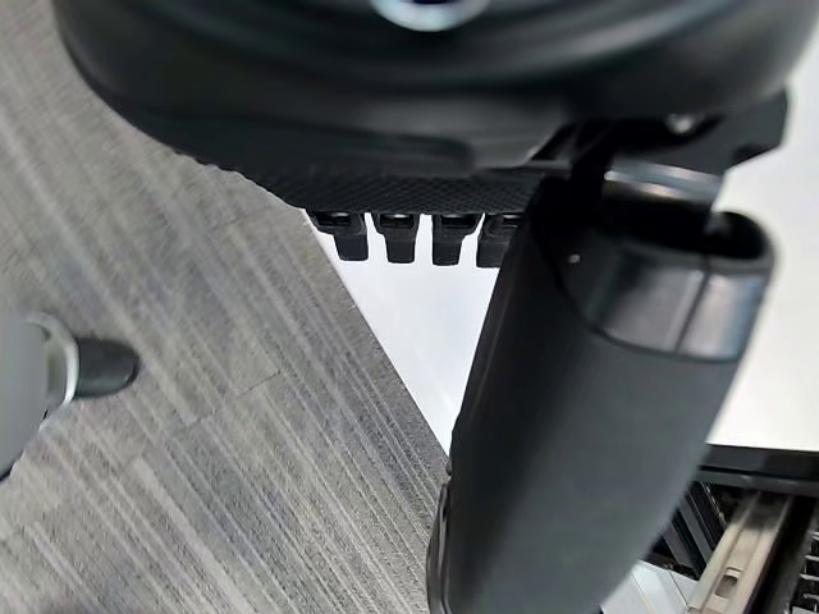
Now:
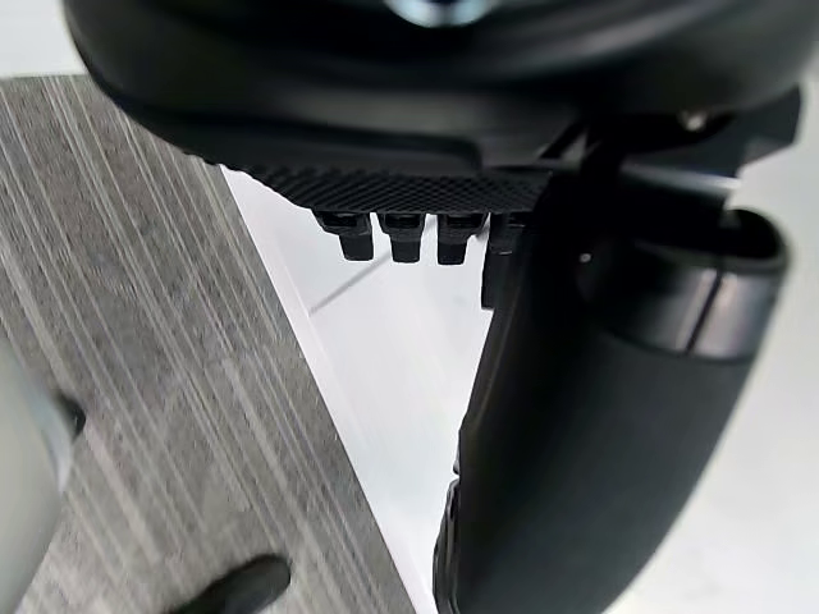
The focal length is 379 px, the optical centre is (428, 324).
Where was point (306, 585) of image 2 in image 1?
[344, 441]
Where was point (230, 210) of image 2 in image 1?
hidden
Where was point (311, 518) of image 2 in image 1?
[340, 378]
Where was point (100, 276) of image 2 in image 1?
[89, 140]
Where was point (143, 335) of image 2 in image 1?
[142, 198]
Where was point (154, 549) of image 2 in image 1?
[186, 404]
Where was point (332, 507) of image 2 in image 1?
[360, 368]
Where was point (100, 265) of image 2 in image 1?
[87, 129]
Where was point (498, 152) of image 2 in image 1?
on the gripper
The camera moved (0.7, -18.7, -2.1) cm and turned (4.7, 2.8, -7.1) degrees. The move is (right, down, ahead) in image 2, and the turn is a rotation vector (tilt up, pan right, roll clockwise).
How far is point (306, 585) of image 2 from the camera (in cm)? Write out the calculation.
Match in image 1: (344, 441)
Lens distortion: small
Without the rotation = (344, 441) rotated by (-4.7, -2.8, 7.1) degrees = (305, 465)
Disparity in y = 465 - 585 = -120 px
Pixels from centre = 465 - 324 = 141 px
Depth = (focal length * move down - pixels from centre * move ahead) / disparity = (379 * (-18.7) - 141 * (-2.1)) / (-120) = (-7087.3 - (-296.1)) / (-120) = -6791.2 / (-120) = 56.6 cm
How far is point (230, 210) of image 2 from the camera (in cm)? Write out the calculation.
Match in image 1: hidden, so can't triangulate
Estimated depth ~ 59.5 cm
